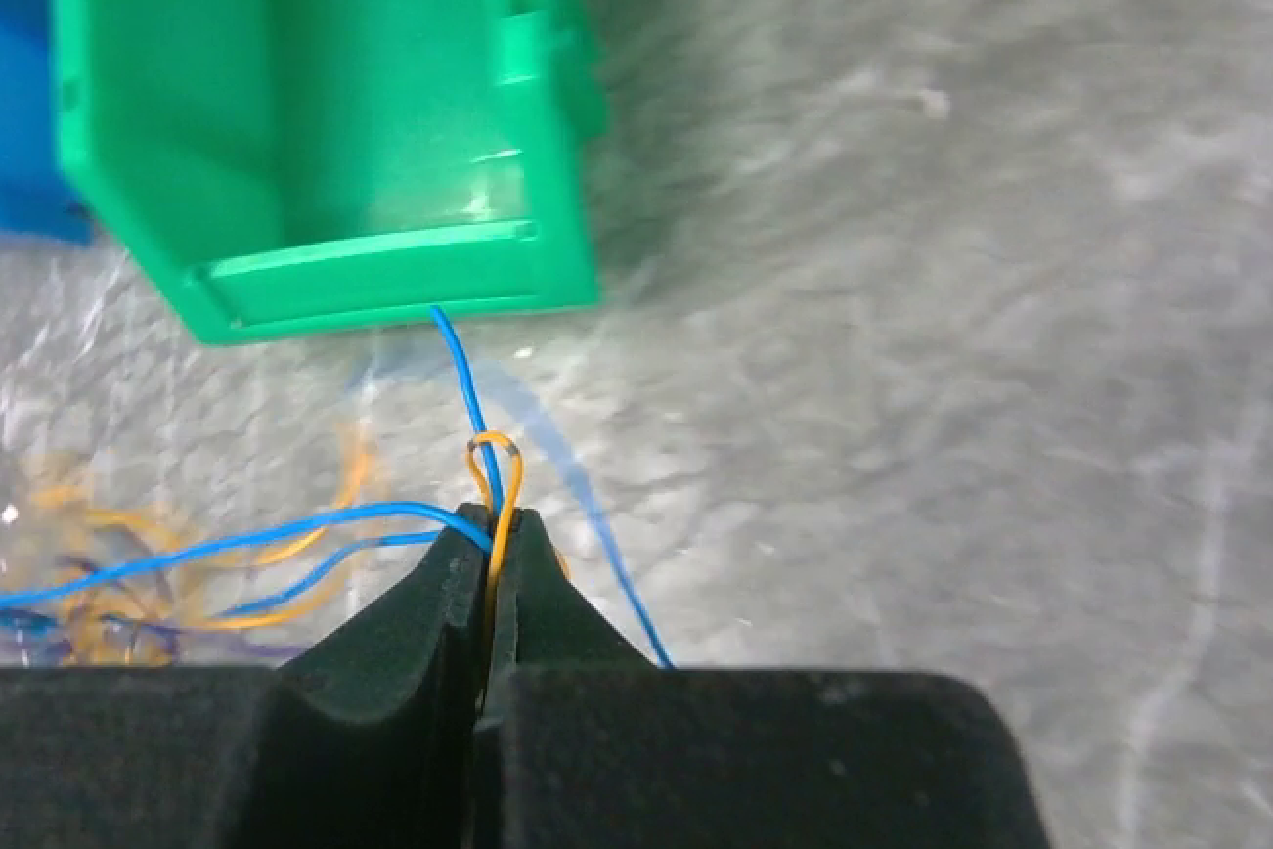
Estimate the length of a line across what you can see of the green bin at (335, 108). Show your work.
Real size: about 12.3 cm
Edges: (61, 148), (577, 148)
Apparent size = 577 - 61 = 516 px
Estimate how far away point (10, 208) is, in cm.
24.0
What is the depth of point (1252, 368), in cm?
20.3
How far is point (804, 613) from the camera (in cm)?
23.2
